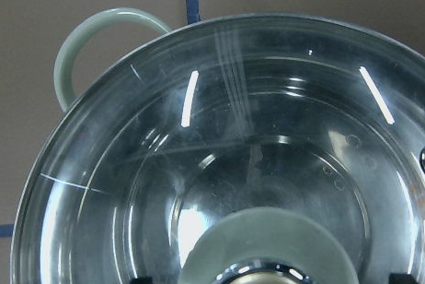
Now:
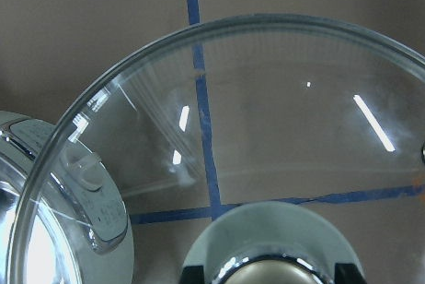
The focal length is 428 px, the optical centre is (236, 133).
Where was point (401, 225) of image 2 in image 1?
out of view
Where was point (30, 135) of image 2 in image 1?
hidden
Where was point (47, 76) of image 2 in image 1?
[322, 14]
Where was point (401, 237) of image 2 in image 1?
out of view
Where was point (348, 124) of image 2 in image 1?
out of view
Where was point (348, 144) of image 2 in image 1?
out of view
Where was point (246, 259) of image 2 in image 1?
moved
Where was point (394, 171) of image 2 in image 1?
out of view
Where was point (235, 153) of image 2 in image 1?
out of view
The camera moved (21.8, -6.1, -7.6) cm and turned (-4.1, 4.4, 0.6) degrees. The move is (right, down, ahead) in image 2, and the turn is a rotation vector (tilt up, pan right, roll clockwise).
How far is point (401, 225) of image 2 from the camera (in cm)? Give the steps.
In image 1: out of view, so can't triangulate
Estimated depth ≈ 39.8 cm
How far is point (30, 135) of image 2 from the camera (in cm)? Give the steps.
In image 1: hidden, so can't triangulate
Estimated depth ≈ 31.4 cm
